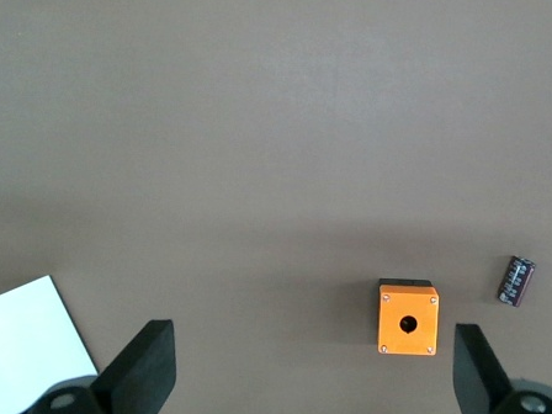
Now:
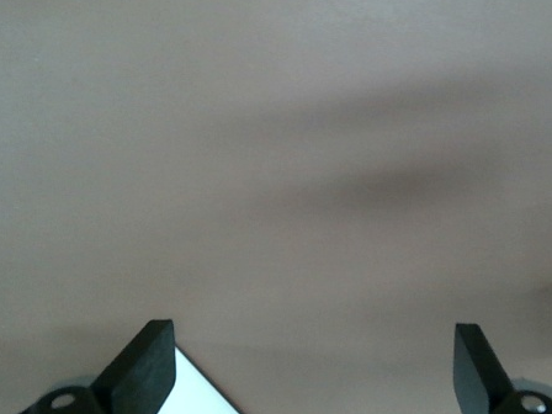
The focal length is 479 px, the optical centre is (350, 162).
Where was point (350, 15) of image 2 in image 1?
[250, 61]
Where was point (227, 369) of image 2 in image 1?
[88, 306]
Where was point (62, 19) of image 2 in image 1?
[51, 12]
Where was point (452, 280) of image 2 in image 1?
[280, 265]
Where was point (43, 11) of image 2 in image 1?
[40, 3]
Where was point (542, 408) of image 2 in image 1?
on the gripper
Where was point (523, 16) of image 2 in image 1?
[359, 90]
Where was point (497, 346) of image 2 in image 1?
[302, 326]
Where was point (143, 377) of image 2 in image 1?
on the gripper
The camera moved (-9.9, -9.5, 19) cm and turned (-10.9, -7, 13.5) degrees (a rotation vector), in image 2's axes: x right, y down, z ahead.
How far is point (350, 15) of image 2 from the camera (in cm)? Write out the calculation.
In image 1: (250, 61)
Lens distortion: small
With the camera's turn undone = (250, 61) rotated by (10.9, 7, -13.5) degrees = (273, -14)
Disparity in x = 273 - 350 = -77 px
Pixels from centre = 273 - 350 = -77 px
Depth = (focal length * move right - pixels from centre * move ahead) / disparity = (479 * (-9.9) - (-77) * 19) / (-77) = (-4742.1 - (-1463)) / (-77) = -3279.1 / (-77) = 42.6 cm
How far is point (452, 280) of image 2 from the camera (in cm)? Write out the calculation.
In image 1: (280, 265)
Lens distortion: small
With the camera's turn undone = (280, 265) rotated by (10.9, 7, -13.5) degrees = (354, 179)
Disparity in y = 179 - 280 = -101 px
Pixels from centre = 179 - 162 = 17 px
Depth = (focal length * move down - pixels from centre * move ahead) / disparity = (479 * (-9.5) - 17 * 19) / (-101) = (-4550.5 - 323) / (-101) = -4873.5 / (-101) = 48.3 cm
